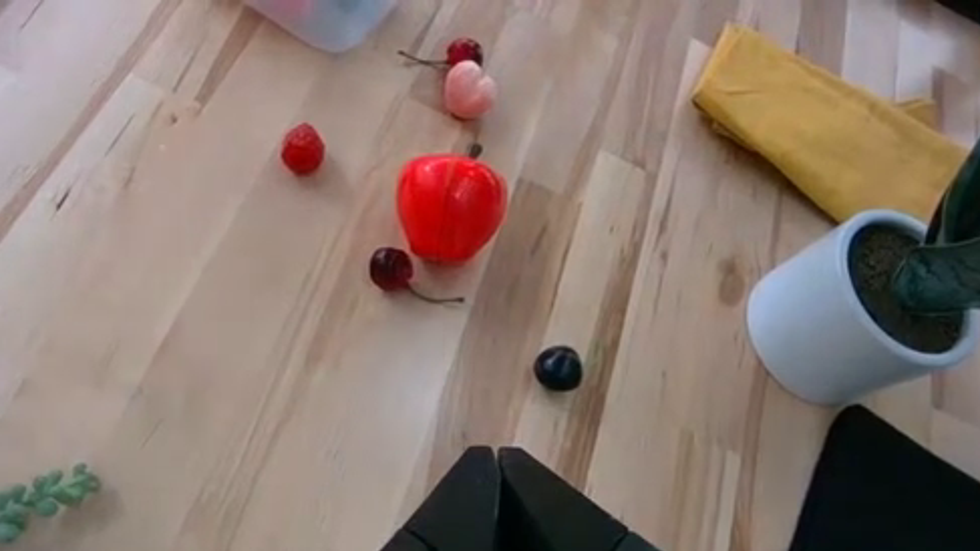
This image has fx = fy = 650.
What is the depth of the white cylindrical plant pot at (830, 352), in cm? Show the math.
Real size ≈ 8.7 cm
Edges: (811, 246), (899, 381)
Size in the image = √((899 - 811)² + (381 - 246)²) = 161 px
Distance from the camera = focal length × real size / size in the image = 650 × 8.7 / 161 = 35.1 cm
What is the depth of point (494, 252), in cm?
37.7
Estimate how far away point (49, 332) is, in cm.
29.7
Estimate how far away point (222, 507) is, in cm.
29.2
